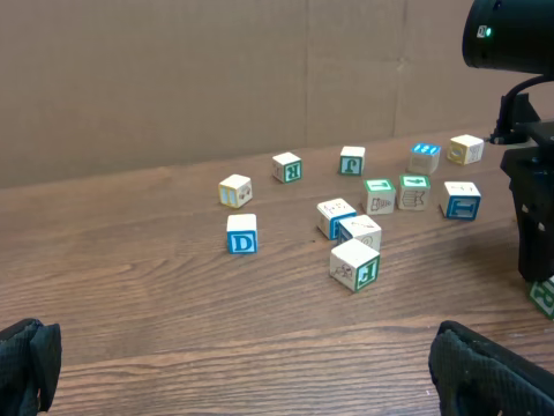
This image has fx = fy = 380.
Suppose the blue-faced cube at (241, 223) is pushed on its right side, camera view. Does it slide toward the animal-picture cube at (336, 209)?
No.
If you nudge a selection box from the blue-faced cube at (241, 223) to the animal-picture cube at (336, 209) on this image using arrow keys, do you press left or right?
Right.
